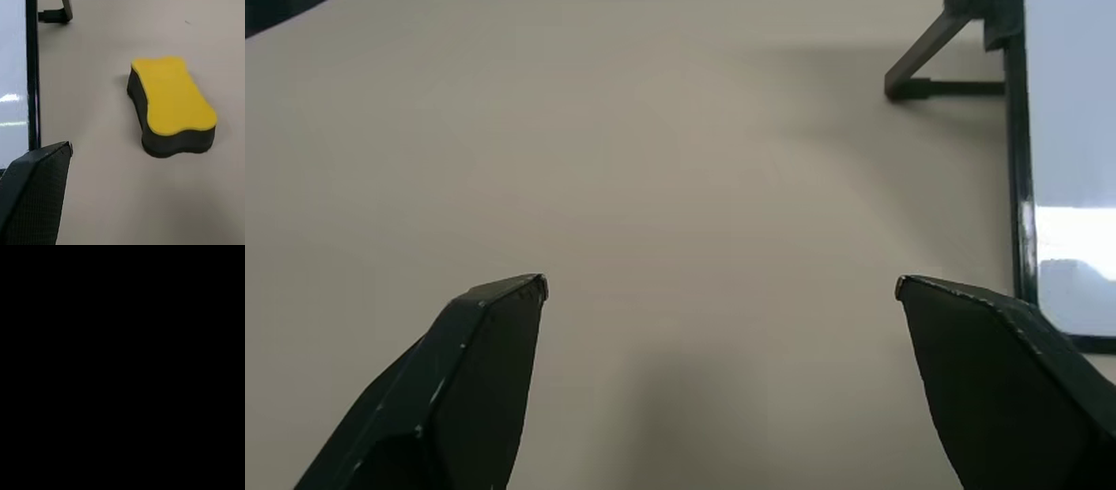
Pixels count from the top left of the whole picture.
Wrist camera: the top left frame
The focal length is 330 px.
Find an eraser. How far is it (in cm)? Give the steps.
Pixel: (170, 104)
Endpoints: (137, 115), (203, 96)
Span in pixels = sqrt((203 - 137)**2 + (115 - 96)**2) = 69 px
Actual span ~ 3.8 cm
Distance from the camera = focal length * actual span / span in pixels = 330 * 3.8 / 69 = 18.2 cm
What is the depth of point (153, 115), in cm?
16.6
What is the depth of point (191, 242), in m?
0.140
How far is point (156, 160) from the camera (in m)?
0.178
